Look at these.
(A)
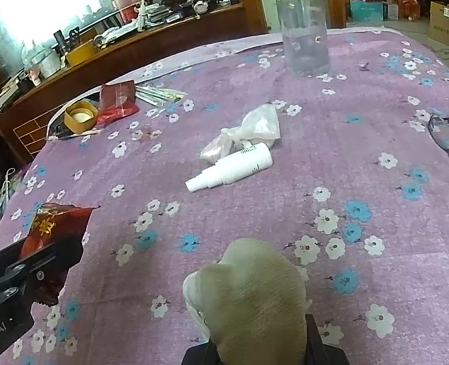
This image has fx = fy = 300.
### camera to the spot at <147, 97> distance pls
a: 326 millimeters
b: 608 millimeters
b: 608 millimeters

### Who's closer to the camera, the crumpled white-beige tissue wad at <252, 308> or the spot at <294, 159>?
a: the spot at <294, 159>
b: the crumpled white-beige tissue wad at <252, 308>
b: the crumpled white-beige tissue wad at <252, 308>

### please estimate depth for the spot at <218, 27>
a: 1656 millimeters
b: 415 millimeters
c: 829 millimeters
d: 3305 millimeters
c: 829 millimeters

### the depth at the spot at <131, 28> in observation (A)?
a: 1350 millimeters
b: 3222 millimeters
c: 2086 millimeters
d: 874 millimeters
d: 874 millimeters

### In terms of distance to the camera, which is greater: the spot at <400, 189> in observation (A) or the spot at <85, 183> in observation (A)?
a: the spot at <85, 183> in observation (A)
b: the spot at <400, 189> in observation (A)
a: the spot at <85, 183> in observation (A)

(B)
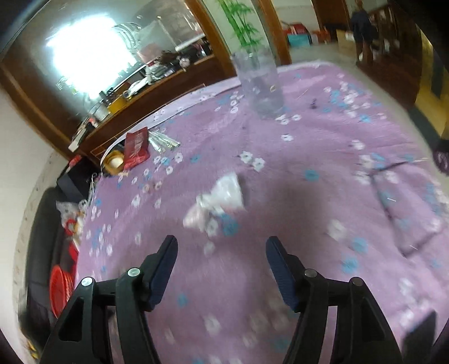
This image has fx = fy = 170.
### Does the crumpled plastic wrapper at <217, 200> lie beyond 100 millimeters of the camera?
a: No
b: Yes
b: Yes

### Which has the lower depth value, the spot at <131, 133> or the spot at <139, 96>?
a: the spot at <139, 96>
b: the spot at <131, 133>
b: the spot at <131, 133>

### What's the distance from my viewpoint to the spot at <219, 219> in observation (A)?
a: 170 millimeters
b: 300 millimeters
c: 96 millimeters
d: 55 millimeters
b: 300 millimeters

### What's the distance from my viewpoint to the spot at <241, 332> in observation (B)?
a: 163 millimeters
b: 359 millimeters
a: 163 millimeters

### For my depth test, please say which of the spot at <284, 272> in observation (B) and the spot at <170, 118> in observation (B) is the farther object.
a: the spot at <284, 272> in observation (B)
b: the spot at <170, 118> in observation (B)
b: the spot at <170, 118> in observation (B)

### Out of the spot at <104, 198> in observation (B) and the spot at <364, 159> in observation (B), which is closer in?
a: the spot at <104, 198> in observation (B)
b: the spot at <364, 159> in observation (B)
b: the spot at <364, 159> in observation (B)

